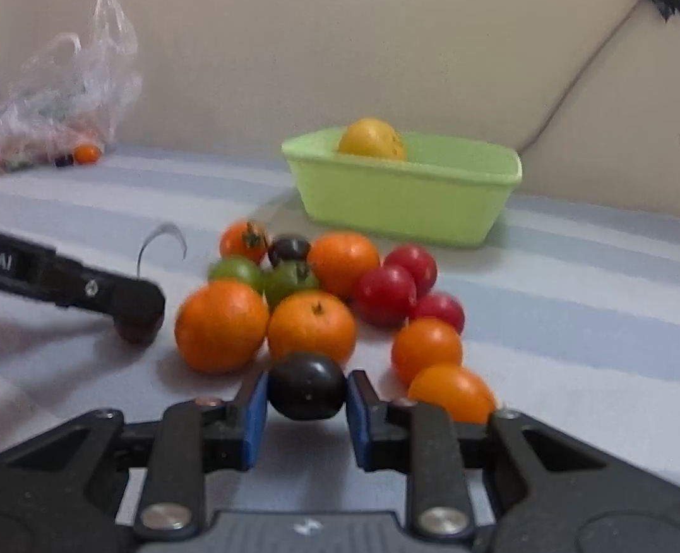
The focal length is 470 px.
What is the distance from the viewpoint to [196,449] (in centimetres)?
7.8

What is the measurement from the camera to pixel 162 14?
516 millimetres

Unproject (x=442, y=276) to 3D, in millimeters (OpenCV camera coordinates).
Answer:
(62, 0, 278)

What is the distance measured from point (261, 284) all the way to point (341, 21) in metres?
0.37

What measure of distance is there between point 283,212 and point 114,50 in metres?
0.39

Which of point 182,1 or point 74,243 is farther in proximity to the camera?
point 182,1

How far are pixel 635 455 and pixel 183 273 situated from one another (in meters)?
0.26

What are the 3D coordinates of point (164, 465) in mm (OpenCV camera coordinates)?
(-29, 32, 70)

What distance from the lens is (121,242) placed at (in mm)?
307

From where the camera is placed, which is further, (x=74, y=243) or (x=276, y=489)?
(x=74, y=243)

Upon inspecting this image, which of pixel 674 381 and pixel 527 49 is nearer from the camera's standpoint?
pixel 674 381

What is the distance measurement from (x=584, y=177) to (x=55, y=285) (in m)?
0.50

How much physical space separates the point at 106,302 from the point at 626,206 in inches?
20.21

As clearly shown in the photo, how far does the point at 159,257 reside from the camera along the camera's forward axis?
28.8cm

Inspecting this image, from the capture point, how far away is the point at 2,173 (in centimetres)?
48.3

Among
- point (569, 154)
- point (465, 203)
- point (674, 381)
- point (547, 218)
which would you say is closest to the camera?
point (674, 381)

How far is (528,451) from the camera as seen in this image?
0.251 ft

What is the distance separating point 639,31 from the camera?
36.7cm

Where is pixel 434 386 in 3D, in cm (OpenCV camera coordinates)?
(3.3, 3.8, 15.9)

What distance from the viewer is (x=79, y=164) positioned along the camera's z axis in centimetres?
51.3

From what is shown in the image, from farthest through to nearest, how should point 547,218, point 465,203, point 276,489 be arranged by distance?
point 547,218
point 465,203
point 276,489

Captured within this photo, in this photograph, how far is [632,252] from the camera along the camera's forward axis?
33.0 centimetres

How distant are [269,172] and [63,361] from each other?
0.33 meters
